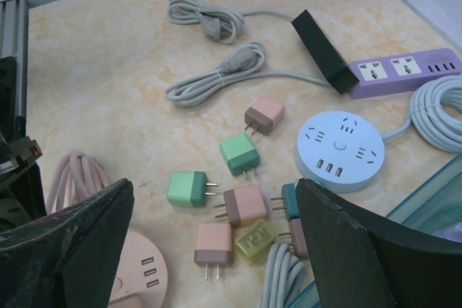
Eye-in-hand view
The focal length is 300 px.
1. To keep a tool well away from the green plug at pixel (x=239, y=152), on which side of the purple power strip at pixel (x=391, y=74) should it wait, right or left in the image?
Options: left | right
right
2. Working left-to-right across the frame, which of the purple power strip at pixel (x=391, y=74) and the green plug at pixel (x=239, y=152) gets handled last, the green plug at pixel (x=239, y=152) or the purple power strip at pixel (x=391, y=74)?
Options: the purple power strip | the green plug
the purple power strip
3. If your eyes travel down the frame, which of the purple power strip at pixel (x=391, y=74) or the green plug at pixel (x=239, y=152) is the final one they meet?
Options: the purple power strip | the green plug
the green plug
